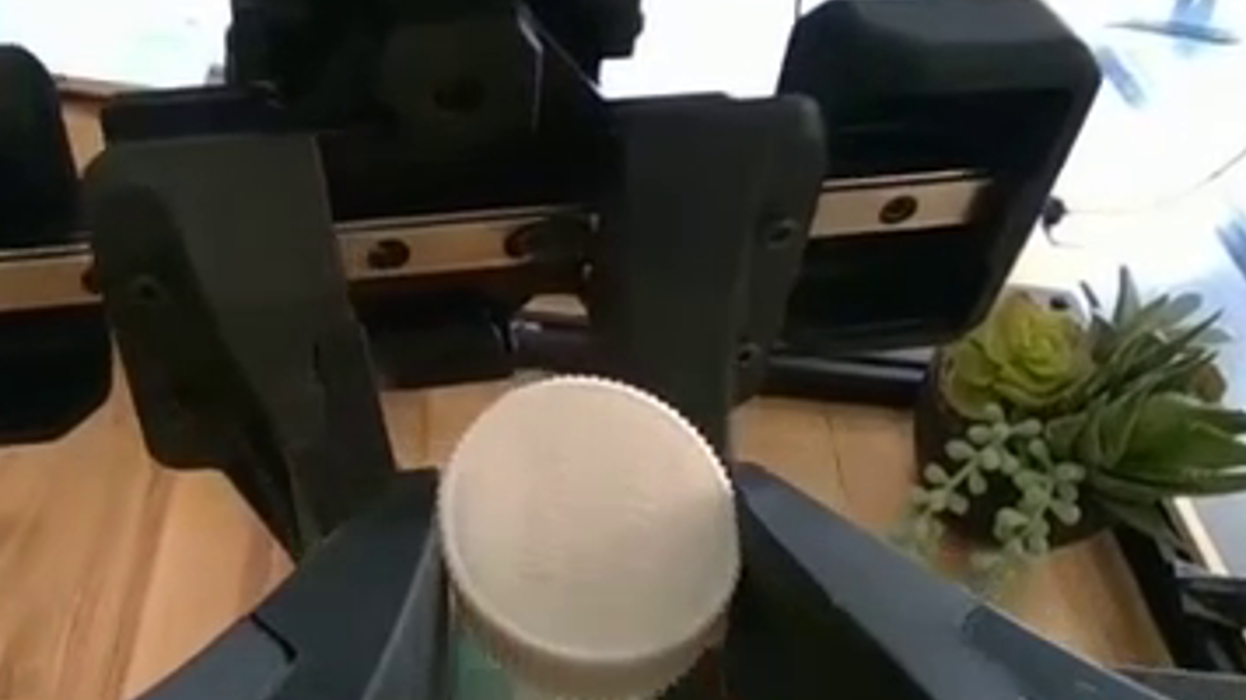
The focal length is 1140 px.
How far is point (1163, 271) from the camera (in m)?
2.17
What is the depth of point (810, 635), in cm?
7.7
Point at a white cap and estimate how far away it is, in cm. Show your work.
Location: (586, 509)
Opposite edges: (588, 379), (588, 698)
Span in pixels = 698 - 379 = 319 px
True span ≈ 2.7 cm
Distance = focal length · true span / span in pixels = 1140 · 2.7 / 319 = 9.6 cm
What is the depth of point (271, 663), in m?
0.07
